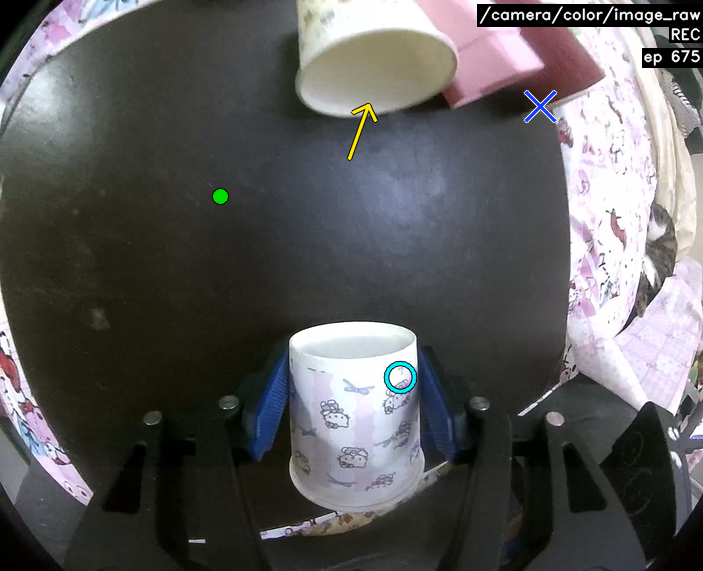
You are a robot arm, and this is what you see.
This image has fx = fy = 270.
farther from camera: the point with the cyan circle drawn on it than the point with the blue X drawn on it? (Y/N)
N
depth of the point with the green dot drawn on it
11.2 cm
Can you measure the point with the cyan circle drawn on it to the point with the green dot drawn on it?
11.1 cm
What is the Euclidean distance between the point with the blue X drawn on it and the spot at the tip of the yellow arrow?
13.6 cm
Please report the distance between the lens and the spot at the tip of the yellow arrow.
11.7 cm
